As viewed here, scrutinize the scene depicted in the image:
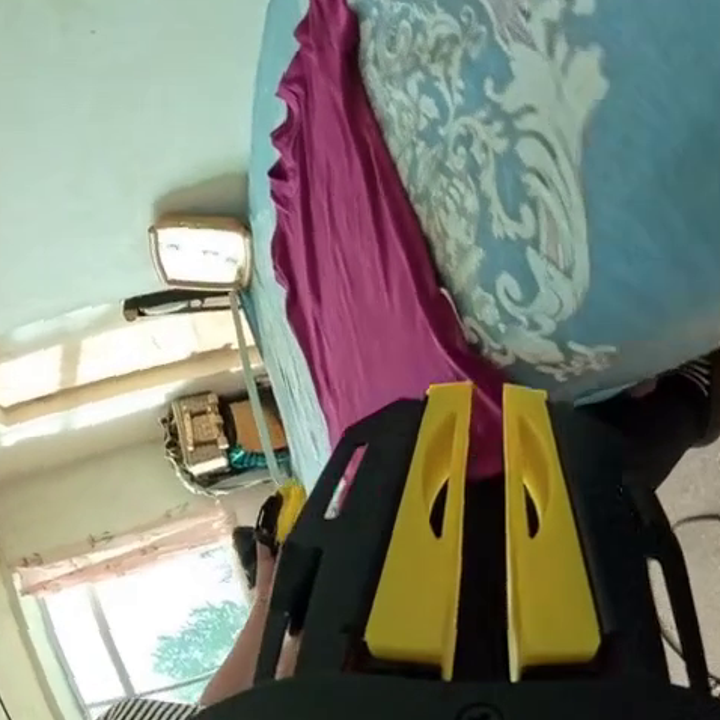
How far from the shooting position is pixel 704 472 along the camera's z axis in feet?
1.784

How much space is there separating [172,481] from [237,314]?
7.350 ft

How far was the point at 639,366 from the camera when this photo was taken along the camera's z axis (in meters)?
0.233

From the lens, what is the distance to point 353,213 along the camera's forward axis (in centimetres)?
42.8

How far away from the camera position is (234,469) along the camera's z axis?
282.3 cm

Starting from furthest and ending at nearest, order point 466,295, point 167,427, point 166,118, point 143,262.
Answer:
point 167,427 → point 143,262 → point 166,118 → point 466,295

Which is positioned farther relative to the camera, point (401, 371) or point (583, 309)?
point (401, 371)

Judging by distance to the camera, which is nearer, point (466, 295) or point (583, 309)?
point (583, 309)

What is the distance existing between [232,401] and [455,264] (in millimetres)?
2869

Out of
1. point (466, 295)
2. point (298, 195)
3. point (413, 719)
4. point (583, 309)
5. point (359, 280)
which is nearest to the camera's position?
point (413, 719)

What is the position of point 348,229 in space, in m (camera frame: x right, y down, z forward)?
(-0.016, -0.138, 0.449)

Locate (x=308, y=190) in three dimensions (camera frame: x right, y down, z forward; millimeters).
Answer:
(-82, -240, 591)

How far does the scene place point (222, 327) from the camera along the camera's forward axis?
2298 mm

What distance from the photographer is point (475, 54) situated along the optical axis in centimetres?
19.0

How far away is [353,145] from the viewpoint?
1.224 feet

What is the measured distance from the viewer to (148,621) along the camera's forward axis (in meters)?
2.927

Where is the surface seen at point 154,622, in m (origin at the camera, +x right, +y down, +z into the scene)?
(-1.831, 2.030, 2.937)

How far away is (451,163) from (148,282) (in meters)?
1.646

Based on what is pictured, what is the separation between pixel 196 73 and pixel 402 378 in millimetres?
989

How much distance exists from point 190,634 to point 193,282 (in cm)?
297.5

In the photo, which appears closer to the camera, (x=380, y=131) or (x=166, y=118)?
(x=380, y=131)

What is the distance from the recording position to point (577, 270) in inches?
6.58

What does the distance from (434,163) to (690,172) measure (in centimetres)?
17.8
